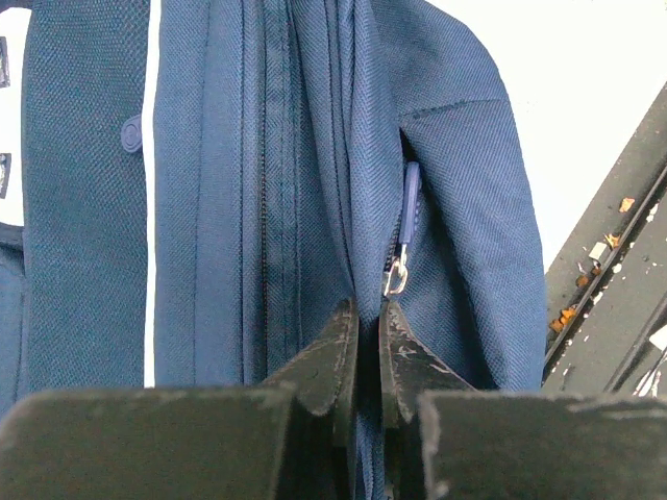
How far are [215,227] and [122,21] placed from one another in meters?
0.112

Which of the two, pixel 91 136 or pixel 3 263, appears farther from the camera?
pixel 3 263

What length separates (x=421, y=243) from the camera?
15.6cm

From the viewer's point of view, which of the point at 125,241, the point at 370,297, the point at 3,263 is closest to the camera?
the point at 370,297

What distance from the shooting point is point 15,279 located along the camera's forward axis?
255 mm

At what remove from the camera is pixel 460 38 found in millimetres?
166

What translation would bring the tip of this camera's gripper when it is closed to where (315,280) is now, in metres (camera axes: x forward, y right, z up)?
(0.014, -0.019, 0.009)

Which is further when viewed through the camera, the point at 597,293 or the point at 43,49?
the point at 597,293

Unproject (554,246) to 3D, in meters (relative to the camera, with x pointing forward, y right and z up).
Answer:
(0.310, 0.161, 0.003)

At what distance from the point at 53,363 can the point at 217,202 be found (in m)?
0.130

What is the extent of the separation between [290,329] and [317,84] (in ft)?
0.280

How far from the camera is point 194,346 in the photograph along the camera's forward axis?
0.578 ft

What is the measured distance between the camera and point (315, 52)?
0.149m

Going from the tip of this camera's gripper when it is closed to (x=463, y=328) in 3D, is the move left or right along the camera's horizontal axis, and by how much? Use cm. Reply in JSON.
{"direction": "right", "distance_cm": 3.3}

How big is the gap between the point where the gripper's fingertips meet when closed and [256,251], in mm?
47

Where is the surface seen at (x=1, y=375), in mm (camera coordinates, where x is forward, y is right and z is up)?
(255, -176, -67)

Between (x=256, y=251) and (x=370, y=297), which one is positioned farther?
(x=256, y=251)

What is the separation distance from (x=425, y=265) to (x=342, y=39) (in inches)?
3.12

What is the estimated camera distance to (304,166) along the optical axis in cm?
16.4

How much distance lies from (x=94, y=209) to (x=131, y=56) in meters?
0.072

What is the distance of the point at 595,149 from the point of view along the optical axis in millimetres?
310

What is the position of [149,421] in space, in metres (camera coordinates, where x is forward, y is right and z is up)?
(0.034, -0.013, -0.013)

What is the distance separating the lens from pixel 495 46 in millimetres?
322

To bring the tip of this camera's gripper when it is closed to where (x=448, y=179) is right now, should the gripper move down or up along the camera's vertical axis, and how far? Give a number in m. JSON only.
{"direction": "up", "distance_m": 0.044}

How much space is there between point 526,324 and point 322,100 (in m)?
0.099

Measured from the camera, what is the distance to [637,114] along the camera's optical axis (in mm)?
308

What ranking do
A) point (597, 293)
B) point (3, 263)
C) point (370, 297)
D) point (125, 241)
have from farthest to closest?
point (597, 293) → point (3, 263) → point (125, 241) → point (370, 297)
